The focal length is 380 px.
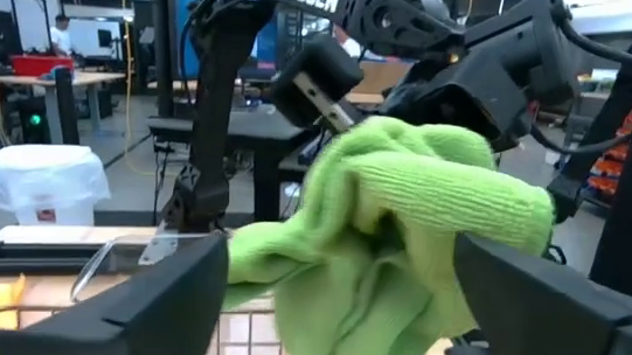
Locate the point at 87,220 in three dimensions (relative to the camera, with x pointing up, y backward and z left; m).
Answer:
(-0.262, -2.271, 1.407)

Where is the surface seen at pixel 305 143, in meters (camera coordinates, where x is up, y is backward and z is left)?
(0.104, -1.160, 0.033)

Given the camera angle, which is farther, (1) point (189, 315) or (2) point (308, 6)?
(2) point (308, 6)

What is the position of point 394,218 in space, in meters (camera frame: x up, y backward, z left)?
(-0.013, -0.122, -0.025)

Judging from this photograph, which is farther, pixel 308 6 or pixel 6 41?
pixel 6 41

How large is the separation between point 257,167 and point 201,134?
1.767 ft

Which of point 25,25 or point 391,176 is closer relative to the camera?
point 391,176

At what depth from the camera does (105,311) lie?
63 millimetres

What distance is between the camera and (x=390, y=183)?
0.116 m

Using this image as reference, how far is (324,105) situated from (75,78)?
4749mm

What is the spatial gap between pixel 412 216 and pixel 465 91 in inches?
5.24

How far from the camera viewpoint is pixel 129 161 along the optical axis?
4048mm

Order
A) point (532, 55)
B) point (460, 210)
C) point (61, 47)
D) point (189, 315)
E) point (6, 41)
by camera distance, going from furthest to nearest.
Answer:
point (61, 47)
point (6, 41)
point (532, 55)
point (460, 210)
point (189, 315)

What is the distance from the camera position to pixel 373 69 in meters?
2.309

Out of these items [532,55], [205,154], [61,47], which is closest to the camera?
[532,55]

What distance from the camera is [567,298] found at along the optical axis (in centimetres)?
6.7

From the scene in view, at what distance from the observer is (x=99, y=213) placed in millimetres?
2706

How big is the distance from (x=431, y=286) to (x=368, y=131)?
5.7 cm

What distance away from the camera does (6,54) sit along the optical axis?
389.5 centimetres

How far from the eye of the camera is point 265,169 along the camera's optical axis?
1.061 metres

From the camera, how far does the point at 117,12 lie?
195.04 inches

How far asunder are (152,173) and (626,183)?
3.675 meters

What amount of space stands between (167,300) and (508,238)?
0.090 m
